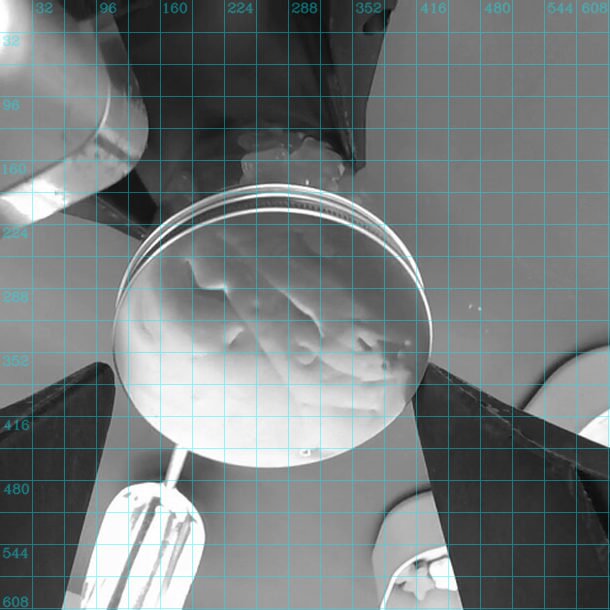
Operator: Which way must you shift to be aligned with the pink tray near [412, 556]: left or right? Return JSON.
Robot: {"estimate": "right"}
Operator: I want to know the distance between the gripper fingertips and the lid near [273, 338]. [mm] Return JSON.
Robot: {"estimate_mm": 30}
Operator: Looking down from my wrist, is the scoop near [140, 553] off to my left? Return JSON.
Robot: {"estimate": true}
